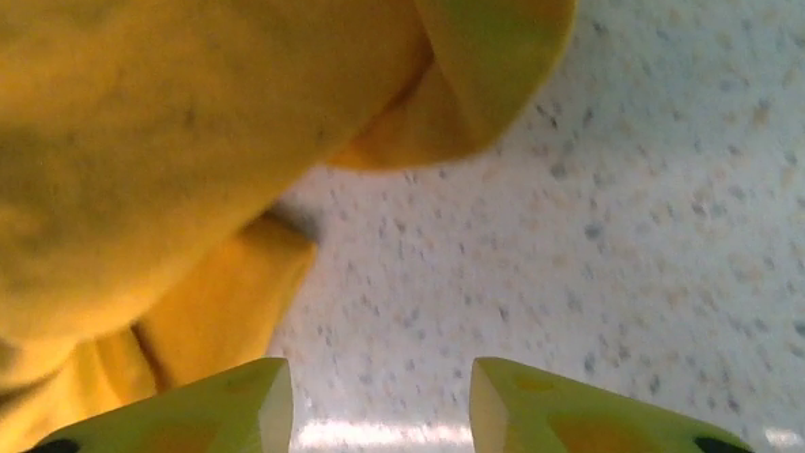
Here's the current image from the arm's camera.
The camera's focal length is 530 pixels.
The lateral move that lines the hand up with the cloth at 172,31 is 0.052 m left.
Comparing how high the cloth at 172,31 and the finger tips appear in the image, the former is higher.
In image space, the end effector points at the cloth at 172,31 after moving up.
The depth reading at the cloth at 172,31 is 0.133 m.
